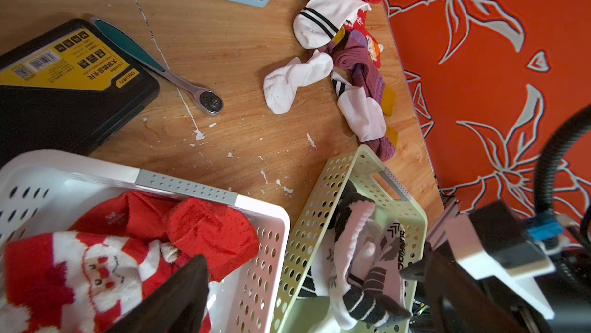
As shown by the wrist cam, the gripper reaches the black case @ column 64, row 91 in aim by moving up.
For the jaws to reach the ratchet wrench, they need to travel 6.8 inches left, 1.2 inches up and 8.1 inches forward.
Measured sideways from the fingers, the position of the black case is 8.8 inches left.
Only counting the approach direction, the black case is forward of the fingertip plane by 5.1 inches.
